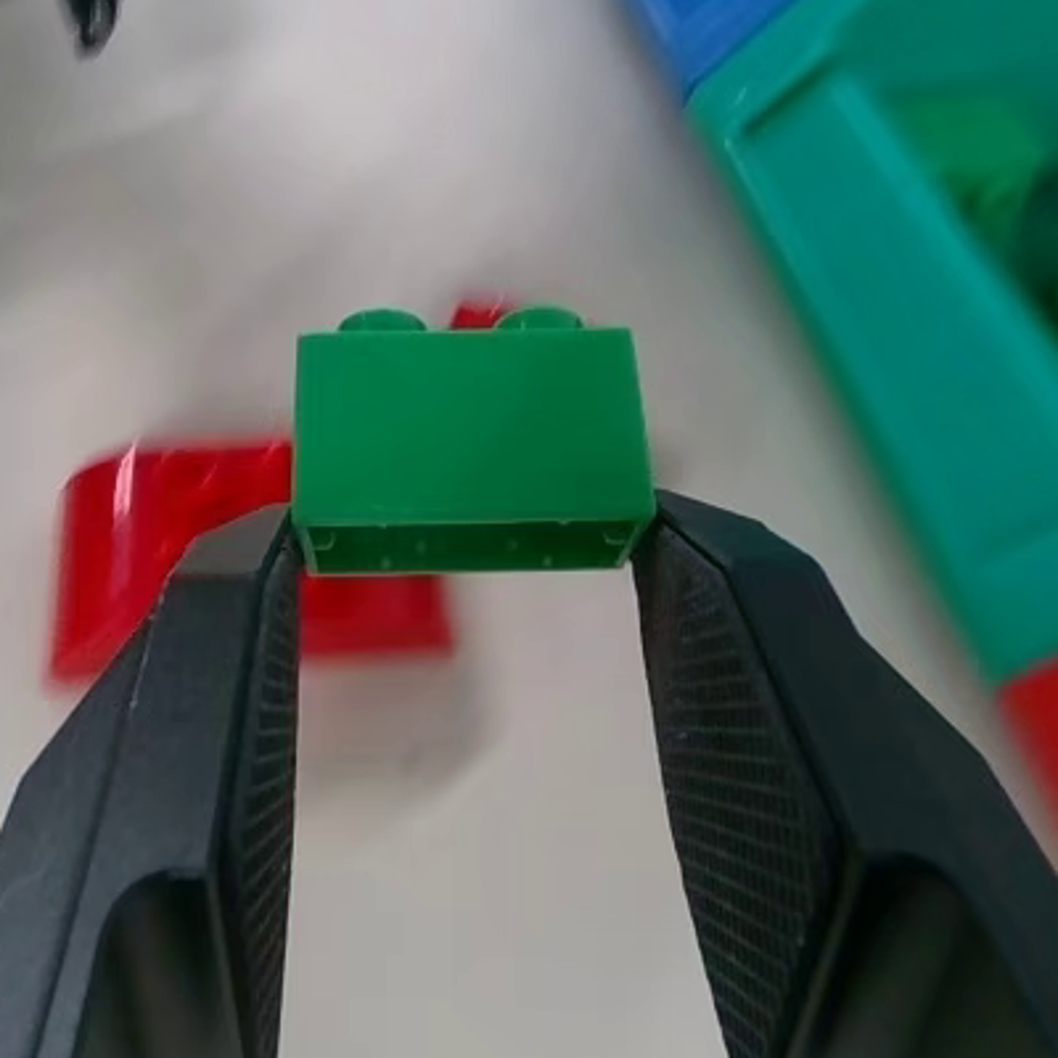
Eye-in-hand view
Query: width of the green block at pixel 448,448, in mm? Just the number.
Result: 31
